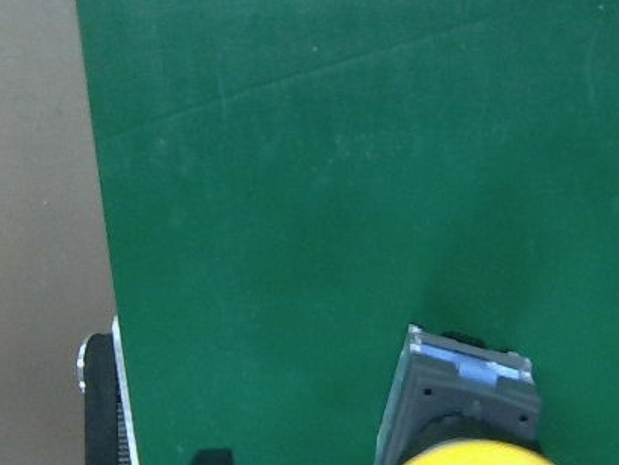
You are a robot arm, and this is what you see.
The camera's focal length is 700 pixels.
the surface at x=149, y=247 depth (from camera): 0.182 m
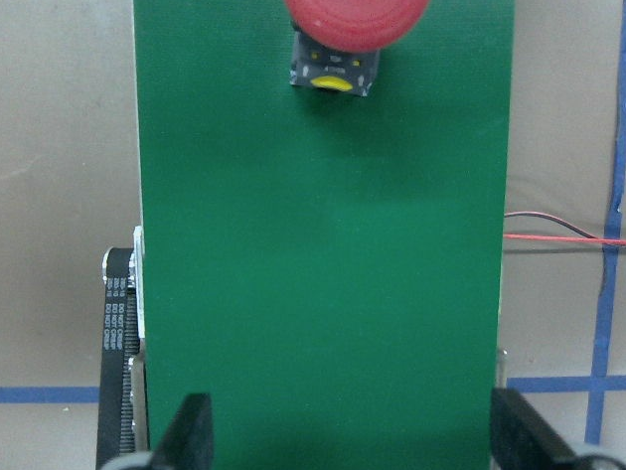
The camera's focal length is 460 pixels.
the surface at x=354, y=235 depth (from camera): 0.187 m
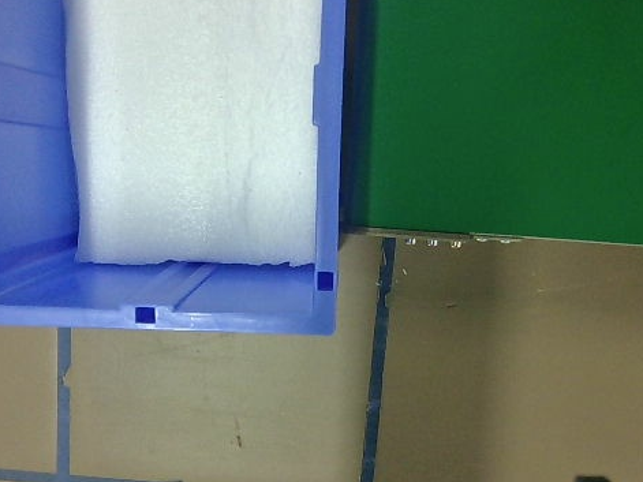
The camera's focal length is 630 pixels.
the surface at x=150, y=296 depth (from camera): 0.351 m
